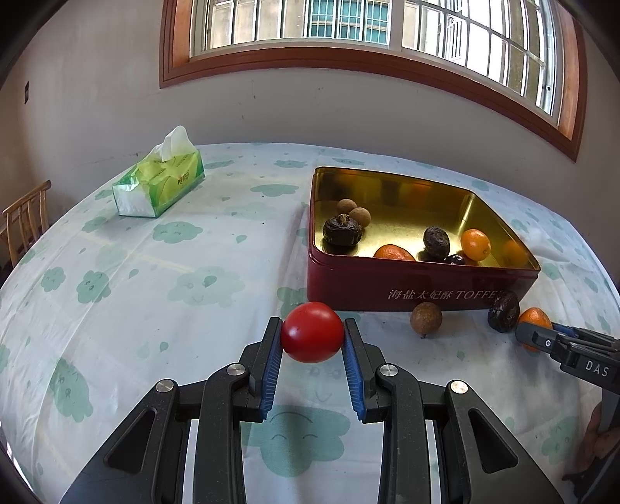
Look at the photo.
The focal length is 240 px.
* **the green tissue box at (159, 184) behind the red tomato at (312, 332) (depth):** 6in.
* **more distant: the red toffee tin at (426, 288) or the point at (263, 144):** The point at (263, 144).
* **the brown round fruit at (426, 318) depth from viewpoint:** 6in.
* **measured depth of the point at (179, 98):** 22in.
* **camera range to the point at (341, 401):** 5in.
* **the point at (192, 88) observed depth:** 22in.
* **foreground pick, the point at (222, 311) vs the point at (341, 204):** The point at (222, 311).
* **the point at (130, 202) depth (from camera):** 10in.
